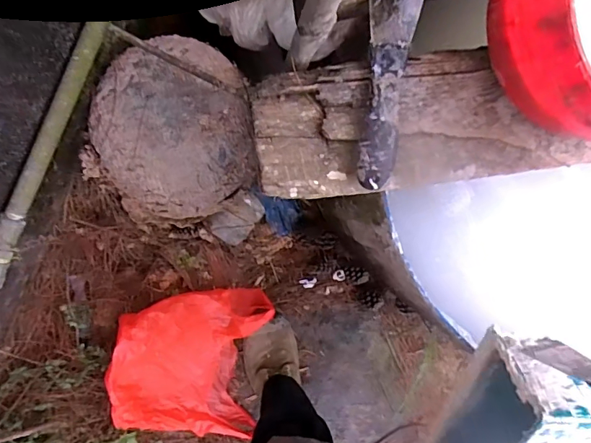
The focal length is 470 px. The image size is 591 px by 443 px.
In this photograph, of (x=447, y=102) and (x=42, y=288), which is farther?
(x=42, y=288)

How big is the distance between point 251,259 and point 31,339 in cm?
43.3

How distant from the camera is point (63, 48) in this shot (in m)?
0.560

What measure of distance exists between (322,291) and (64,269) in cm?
50.6

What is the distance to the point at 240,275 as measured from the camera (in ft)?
2.992

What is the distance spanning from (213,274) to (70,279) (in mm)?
263

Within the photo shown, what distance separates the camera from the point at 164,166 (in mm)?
654

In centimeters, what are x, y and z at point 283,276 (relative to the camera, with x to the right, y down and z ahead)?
(-2.4, 11.0, 92.9)

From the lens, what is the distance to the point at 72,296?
82.5cm

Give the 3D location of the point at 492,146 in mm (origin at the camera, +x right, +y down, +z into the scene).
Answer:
(169, -65, 418)

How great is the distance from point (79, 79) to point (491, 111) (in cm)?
47.7

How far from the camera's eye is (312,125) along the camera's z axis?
39.2 cm

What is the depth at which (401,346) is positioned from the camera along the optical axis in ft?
3.244

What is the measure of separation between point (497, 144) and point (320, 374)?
691 millimetres

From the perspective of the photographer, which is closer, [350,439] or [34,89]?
[34,89]

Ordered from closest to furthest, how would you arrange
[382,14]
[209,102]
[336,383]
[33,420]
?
[382,14]
[209,102]
[33,420]
[336,383]

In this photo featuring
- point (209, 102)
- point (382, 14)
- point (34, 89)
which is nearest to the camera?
point (382, 14)

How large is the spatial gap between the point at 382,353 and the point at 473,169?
658 mm

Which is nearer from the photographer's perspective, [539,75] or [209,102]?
[539,75]

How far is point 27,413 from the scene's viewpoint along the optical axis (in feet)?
2.601

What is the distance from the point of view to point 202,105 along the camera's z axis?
663 mm

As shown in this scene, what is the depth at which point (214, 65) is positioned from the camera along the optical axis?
0.690m

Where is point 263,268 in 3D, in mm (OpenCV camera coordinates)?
(-64, 93, 914)
